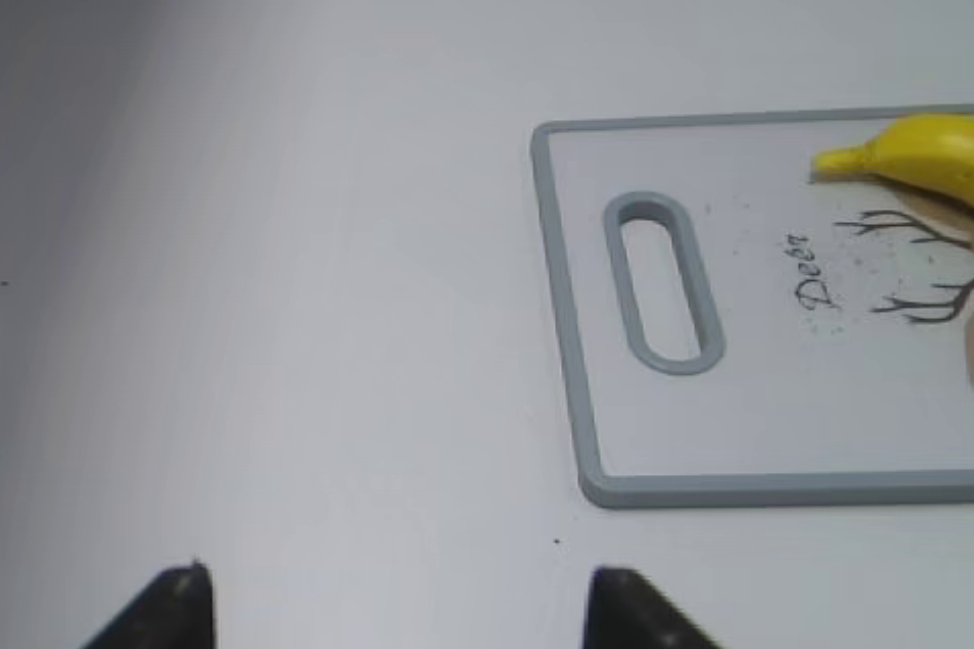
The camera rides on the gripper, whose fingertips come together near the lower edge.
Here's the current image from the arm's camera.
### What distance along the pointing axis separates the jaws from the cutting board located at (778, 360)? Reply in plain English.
Around 295 mm to go.

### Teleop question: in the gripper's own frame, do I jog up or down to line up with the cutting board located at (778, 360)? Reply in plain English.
The gripper should go down.

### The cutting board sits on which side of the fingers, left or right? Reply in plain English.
Confirmed: right.

